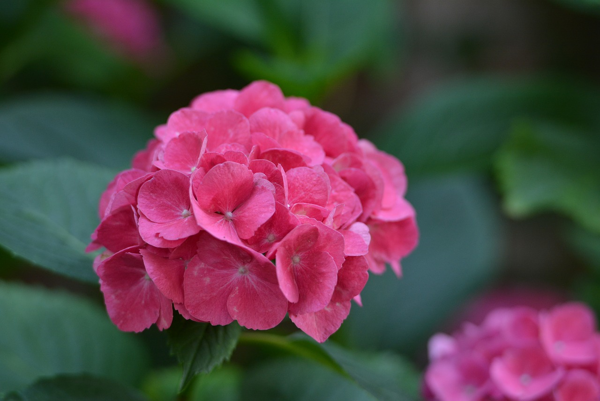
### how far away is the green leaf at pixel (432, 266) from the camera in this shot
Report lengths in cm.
43.4 centimetres

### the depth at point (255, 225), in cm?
19.1 centimetres

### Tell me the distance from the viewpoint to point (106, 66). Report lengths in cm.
49.8 centimetres

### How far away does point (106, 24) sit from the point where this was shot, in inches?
19.8 inches

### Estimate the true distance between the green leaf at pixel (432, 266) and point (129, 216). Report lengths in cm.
26.2 centimetres

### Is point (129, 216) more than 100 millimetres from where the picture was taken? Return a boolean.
true

